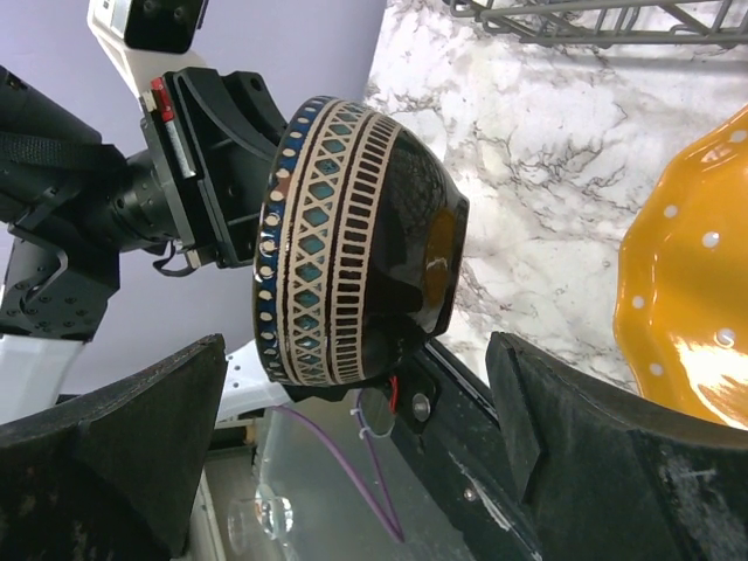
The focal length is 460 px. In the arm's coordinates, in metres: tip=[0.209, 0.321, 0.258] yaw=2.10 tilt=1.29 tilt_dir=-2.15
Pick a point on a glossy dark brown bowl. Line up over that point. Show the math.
Glossy dark brown bowl: at (352, 246)
Spot straight below the gripper: (359, 343)
Error right in the image: about 0.017 m
Error up in the image: about 0.027 m
Image right, in the arm's axes = (cos(yaw), sin(yaw)) = (cos(2.10), sin(2.10)) = (-0.505, 0.863)
Image up, in the arm's axes = (-sin(yaw), cos(yaw)) = (-0.863, -0.505)
Move = error right * image right + error up * image up = 0.017 * (-0.505, 0.863) + 0.027 * (-0.863, -0.505) = (-0.032, 0.001) m
Goal = tip + move = (0.209, 0.321) + (-0.032, 0.001) = (0.177, 0.322) m
Length of the move = sqrt((-0.032)^2 + 0.001^2) = 0.032 m
Lined up before the move (within 0.02 m)? 0.032 >= 0.02, so no
